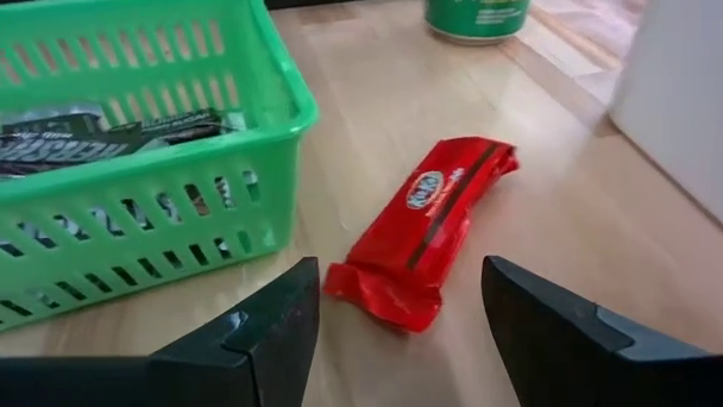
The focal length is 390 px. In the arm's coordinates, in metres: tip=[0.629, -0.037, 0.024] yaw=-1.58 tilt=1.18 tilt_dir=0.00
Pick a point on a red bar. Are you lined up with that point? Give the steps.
Red bar: pixel (427, 224)
Where the gripper would land if lowered straight down: (411, 283)
Error right in the picture ≈ 0.007 m
Error up in the picture ≈ 0.019 m
Picture right, in the arm's axes = (cos(yaw), sin(yaw)) = (cos(-1.58), sin(-1.58)) = (-0.009, -1.000)
Picture up, in the arm's axes = (-sin(yaw), cos(yaw)) = (1.000, -0.009)
Move = error right × picture right + error up × picture up = 0.007 × (-0.009, -1.000) + 0.019 × (1.000, -0.009) = (0.019, -0.007) m
Target = tip + move = (0.629, -0.037) + (0.019, -0.007) = (0.648, -0.044) m
Length of the move = √(0.019² + (-0.007)²) = 0.02025 m
Lined up (within 0.02 m)? 0.02025 ≥ 0.02, so no
